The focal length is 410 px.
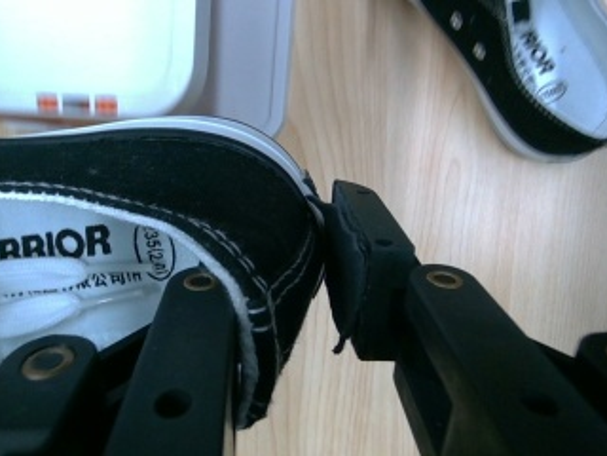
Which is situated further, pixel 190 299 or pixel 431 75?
pixel 431 75

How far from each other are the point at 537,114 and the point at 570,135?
0.019m

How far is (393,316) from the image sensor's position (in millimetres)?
86

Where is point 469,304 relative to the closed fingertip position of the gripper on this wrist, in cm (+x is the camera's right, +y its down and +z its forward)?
(2.7, 1.1, -4.0)

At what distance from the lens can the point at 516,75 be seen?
228 millimetres

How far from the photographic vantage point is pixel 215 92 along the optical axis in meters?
0.308

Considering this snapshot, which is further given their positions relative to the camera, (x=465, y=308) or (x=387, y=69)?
(x=387, y=69)

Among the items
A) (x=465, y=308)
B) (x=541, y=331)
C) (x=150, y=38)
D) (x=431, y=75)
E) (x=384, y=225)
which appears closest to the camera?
(x=465, y=308)

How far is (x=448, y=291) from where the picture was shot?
7.6 cm

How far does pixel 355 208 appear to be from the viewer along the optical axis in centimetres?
10.0

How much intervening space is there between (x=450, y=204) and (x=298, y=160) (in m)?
0.115

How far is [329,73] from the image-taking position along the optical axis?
0.985 feet

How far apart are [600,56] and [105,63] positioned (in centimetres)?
27.2

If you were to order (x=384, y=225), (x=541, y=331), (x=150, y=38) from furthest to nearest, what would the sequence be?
(x=541, y=331), (x=150, y=38), (x=384, y=225)

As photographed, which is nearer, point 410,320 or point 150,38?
point 410,320

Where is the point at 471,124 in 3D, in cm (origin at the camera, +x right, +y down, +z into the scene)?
(11.5, -7.1, 29.2)

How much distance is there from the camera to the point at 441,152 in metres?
0.298

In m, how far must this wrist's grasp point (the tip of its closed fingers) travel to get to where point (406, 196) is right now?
0.209

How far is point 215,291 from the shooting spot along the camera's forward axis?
2.94 inches

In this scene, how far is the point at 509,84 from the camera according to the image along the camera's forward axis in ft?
0.776

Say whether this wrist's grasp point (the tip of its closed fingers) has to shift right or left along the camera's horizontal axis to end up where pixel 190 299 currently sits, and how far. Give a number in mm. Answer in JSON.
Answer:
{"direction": "left", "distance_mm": 22}

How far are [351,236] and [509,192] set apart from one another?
24.7 cm

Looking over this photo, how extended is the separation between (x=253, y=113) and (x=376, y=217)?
0.233 metres

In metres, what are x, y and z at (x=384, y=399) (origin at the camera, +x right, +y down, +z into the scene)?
(0.064, 0.139, 0.338)

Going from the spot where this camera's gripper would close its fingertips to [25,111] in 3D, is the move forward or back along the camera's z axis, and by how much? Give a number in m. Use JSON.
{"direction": "forward", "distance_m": 0.043}

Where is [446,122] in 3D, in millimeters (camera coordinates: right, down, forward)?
(99, -73, 294)

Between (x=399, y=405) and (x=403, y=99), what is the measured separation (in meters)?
0.237
